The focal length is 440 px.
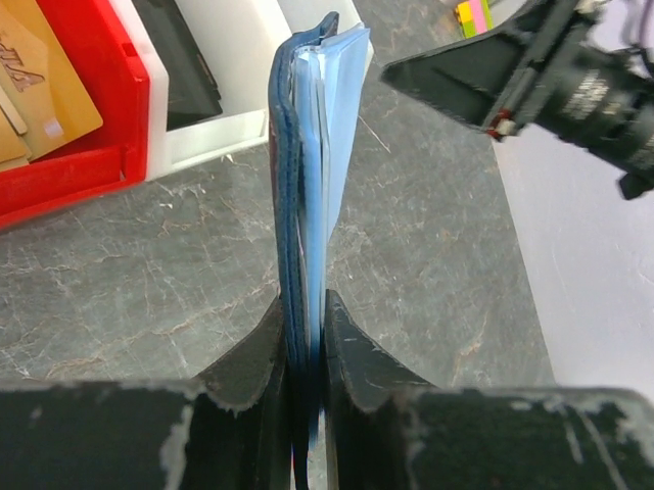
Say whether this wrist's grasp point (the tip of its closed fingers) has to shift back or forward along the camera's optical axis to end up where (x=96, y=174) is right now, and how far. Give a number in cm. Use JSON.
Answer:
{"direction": "forward", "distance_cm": 8.7}

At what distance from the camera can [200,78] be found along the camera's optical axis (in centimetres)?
32.6

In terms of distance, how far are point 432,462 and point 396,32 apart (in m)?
0.688

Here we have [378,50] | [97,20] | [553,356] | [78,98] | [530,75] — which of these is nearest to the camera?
[97,20]

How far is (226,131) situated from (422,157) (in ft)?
1.143

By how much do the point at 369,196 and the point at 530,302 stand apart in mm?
424

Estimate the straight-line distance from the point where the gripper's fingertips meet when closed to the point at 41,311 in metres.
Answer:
0.172

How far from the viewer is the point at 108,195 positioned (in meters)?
0.276

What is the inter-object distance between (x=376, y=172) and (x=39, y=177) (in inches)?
13.97

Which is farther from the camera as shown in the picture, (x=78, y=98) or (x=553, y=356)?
(x=553, y=356)

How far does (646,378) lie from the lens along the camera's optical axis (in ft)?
2.237

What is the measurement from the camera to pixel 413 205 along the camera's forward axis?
54.4 centimetres

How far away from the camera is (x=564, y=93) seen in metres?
0.284

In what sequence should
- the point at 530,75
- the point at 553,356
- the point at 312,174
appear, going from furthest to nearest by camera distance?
the point at 553,356
the point at 530,75
the point at 312,174

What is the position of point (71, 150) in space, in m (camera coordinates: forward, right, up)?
(0.251, -0.149, 0.055)

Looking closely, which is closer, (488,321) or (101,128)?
(101,128)

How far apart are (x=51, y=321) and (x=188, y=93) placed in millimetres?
178

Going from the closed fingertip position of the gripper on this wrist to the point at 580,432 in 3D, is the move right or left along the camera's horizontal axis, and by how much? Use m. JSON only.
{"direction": "right", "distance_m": 0.025}

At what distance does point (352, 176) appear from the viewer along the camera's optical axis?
0.467m

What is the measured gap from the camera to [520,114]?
28.7 cm

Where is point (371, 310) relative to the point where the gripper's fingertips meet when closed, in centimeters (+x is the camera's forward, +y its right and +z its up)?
(28.6, 4.9, -4.6)

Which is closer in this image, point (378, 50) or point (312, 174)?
point (312, 174)

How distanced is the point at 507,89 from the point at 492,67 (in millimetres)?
19

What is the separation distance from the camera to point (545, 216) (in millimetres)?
775

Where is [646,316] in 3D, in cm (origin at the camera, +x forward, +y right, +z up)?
(68.1, 48.7, -11.0)

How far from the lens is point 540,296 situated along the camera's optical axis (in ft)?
2.550

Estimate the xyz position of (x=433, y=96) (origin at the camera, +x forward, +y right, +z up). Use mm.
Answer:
(307, 74, 103)
